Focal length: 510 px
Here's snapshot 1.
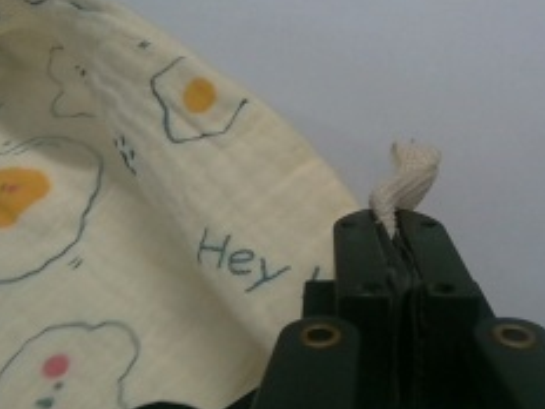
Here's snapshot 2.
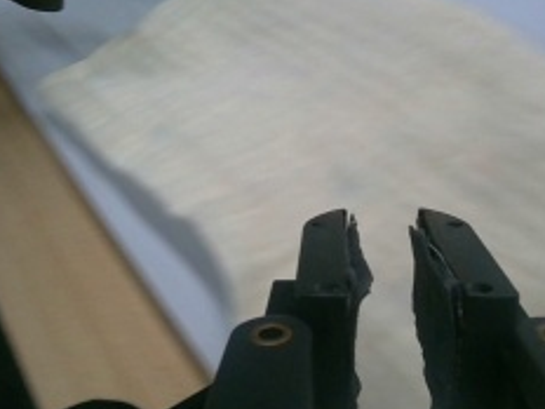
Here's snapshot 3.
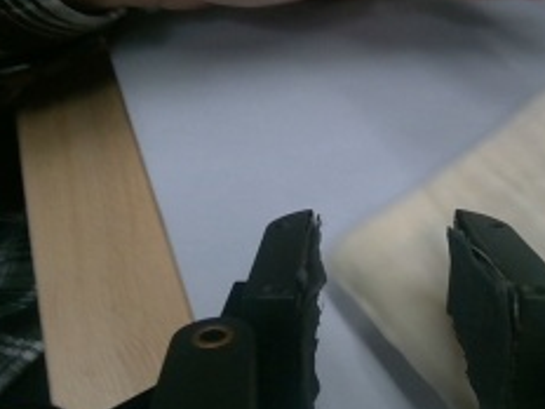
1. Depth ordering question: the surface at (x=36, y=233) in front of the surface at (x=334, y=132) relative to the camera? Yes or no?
no
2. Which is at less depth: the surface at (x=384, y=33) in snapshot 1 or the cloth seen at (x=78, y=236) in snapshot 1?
the cloth seen at (x=78, y=236) in snapshot 1
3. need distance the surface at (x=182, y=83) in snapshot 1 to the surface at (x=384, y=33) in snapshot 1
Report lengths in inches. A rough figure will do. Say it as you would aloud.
five inches
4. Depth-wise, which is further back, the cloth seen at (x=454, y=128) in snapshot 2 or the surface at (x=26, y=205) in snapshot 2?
the surface at (x=26, y=205) in snapshot 2
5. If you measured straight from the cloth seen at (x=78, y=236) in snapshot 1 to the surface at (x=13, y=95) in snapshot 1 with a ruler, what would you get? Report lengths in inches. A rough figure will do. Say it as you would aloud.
four inches
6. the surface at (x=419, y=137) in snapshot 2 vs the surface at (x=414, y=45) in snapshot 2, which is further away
the surface at (x=414, y=45) in snapshot 2
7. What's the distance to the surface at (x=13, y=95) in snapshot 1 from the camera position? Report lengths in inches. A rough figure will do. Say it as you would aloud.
eleven inches
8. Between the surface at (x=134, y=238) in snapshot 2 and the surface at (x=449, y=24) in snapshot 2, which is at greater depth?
the surface at (x=449, y=24) in snapshot 2
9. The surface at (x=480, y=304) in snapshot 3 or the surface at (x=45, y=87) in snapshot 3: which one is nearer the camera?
the surface at (x=480, y=304) in snapshot 3
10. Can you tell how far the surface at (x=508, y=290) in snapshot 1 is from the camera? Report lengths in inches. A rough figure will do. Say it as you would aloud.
seven inches
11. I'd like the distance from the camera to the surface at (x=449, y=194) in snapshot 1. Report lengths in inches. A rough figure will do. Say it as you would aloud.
eight inches
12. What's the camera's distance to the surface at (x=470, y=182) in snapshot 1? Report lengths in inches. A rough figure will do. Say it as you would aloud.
eight inches
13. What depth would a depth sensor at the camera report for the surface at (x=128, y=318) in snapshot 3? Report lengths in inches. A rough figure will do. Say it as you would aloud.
six inches
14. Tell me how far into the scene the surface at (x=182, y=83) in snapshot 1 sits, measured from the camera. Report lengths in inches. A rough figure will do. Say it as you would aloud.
eight inches
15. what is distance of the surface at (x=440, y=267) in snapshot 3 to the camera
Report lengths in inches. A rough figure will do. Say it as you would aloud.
four inches
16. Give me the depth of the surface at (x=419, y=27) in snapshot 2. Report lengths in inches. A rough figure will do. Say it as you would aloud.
nine inches
